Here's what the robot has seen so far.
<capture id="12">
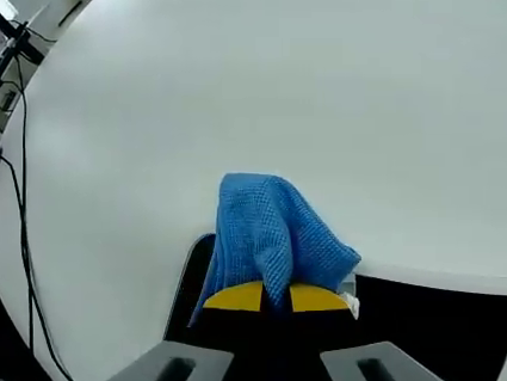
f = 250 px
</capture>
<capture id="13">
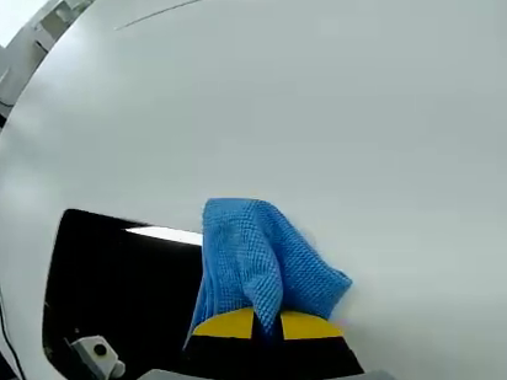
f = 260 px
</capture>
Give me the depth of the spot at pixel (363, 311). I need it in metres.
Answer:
0.116 m
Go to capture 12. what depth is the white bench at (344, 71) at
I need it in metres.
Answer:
0.166 m
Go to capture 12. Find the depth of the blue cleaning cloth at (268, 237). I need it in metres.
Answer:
0.108 m
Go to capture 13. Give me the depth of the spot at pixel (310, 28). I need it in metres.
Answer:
0.208 m
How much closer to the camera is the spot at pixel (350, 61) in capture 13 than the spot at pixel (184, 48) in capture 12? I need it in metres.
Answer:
0.038 m
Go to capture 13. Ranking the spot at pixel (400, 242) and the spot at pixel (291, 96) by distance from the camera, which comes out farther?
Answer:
the spot at pixel (291, 96)
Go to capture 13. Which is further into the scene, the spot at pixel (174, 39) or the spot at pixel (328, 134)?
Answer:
the spot at pixel (174, 39)
